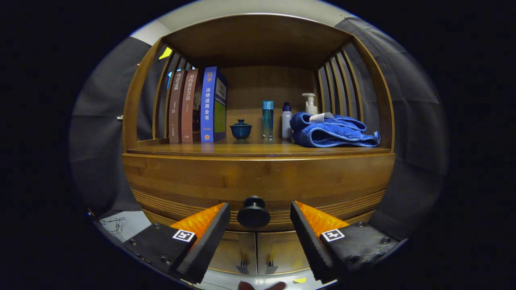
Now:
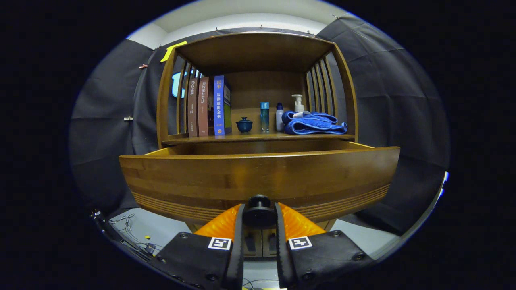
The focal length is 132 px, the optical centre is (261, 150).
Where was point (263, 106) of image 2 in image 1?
[266, 106]
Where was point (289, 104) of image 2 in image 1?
[297, 104]
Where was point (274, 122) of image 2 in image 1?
[279, 127]
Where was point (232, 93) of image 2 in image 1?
[229, 91]
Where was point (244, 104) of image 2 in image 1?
[242, 104]
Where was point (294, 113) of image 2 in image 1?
[310, 116]
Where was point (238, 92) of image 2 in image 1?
[237, 89]
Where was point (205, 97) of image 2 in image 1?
[191, 93]
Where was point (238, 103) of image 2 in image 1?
[235, 103]
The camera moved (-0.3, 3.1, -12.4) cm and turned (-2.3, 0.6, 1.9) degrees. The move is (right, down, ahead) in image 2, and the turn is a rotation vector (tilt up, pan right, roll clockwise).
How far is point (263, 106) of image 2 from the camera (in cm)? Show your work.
Match in image 1: (266, 106)
Lens distortion: too large to triangulate
Estimated depth ≈ 50.8 cm
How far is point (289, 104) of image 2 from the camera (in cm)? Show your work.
Match in image 1: (297, 104)
Lens distortion: too large to triangulate
Estimated depth ≈ 60.1 cm
